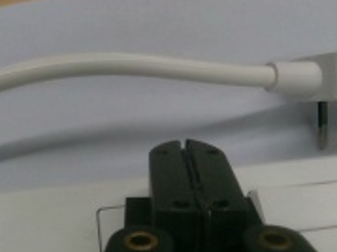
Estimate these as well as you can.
Who is nearer to the camera, the point at (x=315, y=111) or the point at (x=326, y=185)? The point at (x=326, y=185)
How far away does the point at (x=47, y=70) sit from the point where this was shot? Use cm. A rough figure will do. 12 cm
Estimate depth: the point at (x=255, y=93). Use cm. A rough figure will do. 17 cm
Find the distance between the point at (x=313, y=111) and the camera. Use cm. A rough figure will do. 17 cm
How far is the point at (x=134, y=190) from me, looking through this camera? Use cm. A rough figure will do. 11 cm
Depth reading at the point at (x=66, y=23)? Use cm. A rough figure will do. 18 cm
Checking: how far is the point at (x=326, y=185) from the point at (x=47, y=70)? Use cm. A rough figure will do. 9 cm
